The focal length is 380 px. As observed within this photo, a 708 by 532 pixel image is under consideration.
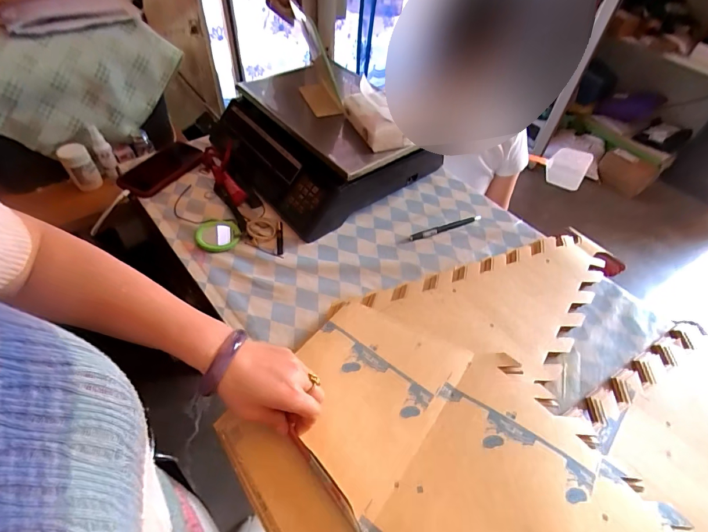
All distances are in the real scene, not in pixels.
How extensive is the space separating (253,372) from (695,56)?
8.388 ft

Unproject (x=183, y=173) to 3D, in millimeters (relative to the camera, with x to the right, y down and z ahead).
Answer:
(-340, -185, 748)

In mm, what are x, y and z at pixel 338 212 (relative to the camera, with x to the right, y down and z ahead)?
(-25, -88, 621)

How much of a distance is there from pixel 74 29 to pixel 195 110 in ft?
2.312

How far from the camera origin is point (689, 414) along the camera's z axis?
460mm

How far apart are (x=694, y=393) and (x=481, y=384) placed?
11.11 inches

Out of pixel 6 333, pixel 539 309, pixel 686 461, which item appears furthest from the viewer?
pixel 539 309

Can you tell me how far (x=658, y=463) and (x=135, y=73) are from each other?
3.785 ft

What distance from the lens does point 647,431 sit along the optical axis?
1.445 feet

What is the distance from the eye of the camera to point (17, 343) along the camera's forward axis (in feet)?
0.583

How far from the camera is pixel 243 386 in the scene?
1.142ft

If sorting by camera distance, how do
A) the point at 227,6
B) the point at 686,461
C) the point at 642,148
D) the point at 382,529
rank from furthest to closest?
the point at 642,148 → the point at 227,6 → the point at 686,461 → the point at 382,529

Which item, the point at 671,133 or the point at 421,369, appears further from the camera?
the point at 671,133

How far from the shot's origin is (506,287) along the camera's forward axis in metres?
0.577

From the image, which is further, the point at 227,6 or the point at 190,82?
the point at 227,6

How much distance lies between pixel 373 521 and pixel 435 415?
12.7cm

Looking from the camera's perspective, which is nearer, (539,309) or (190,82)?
(539,309)

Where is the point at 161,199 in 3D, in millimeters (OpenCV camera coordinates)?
(-347, -119, 676)

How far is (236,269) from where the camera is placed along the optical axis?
0.576 meters

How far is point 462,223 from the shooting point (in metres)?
0.675

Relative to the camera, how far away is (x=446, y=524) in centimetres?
35.5

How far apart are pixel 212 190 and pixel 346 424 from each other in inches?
20.12

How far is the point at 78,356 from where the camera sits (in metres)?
0.196
